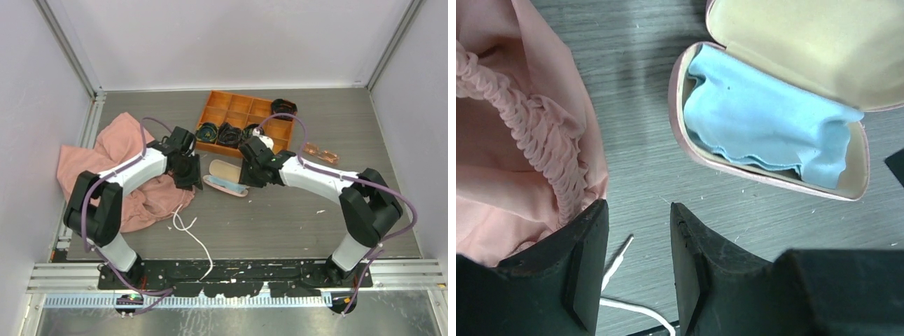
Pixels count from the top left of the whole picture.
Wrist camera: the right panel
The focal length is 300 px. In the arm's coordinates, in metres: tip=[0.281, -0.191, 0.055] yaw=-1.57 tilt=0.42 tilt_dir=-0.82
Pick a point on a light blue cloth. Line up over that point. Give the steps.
Light blue cloth: at (764, 124)
Spot straight below the gripper: (617, 163)
Offset right in the picture ~ 0.081 m
Offset up in the picture ~ 0.024 m
Picture right, in the arm's axes = (cos(yaw), sin(yaw)) = (cos(-1.57), sin(-1.57)) = (0.001, -1.000)
Picture up, in the arm's axes = (-sin(yaw), cos(yaw)) = (1.000, 0.001)
Move = offset right * picture right + offset up * picture up = 0.081 * (0.001, -1.000) + 0.024 * (1.000, 0.001) = (0.024, -0.081) m
Goal = tip + move = (0.281, -0.191) + (0.024, -0.081) = (0.305, -0.272) m
Length of the move = sqrt(0.024**2 + (-0.081)**2) = 0.084 m
Lined up to begin with (within 0.02 m)? 0.084 >= 0.02, so no
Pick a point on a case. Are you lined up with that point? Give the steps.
Case: at (675, 83)
Spot straight below the gripper: (617, 163)
Offset right in the picture ~ 0.021 m
Offset up in the picture ~ 0.056 m
Picture right, in the arm's axes = (cos(yaw), sin(yaw)) = (cos(-1.57), sin(-1.57)) = (0.001, -1.000)
Picture up, in the arm's axes = (-sin(yaw), cos(yaw)) = (1.000, 0.001)
Move = offset right * picture right + offset up * picture up = 0.021 * (0.001, -1.000) + 0.056 * (1.000, 0.001) = (0.056, -0.021) m
Goal = tip + move = (0.281, -0.191) + (0.056, -0.021) = (0.337, -0.212) m
Length of the move = sqrt(0.056**2 + (-0.021)**2) = 0.060 m
Lined up (within 0.02 m)? 0.060 >= 0.02, so no
